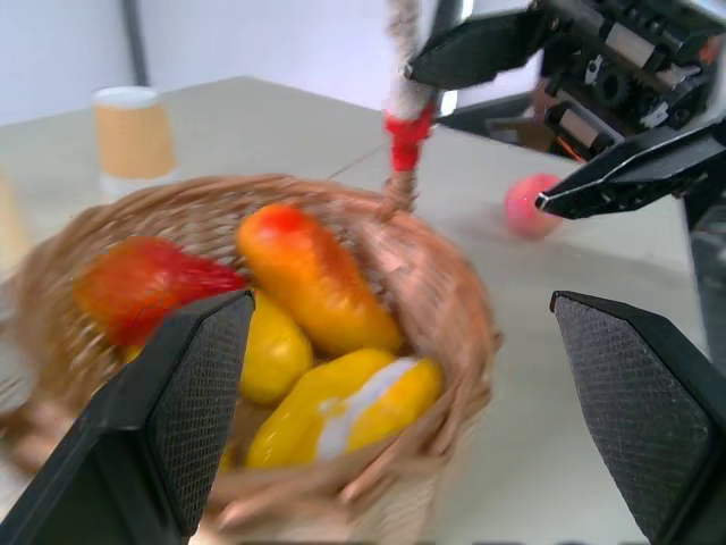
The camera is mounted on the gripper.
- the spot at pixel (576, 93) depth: 18cm
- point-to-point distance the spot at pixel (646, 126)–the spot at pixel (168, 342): 17cm
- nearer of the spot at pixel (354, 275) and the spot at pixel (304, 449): the spot at pixel (304, 449)
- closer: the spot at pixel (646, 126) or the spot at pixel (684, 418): the spot at pixel (684, 418)
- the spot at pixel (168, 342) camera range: 7cm
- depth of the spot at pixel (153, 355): 7cm
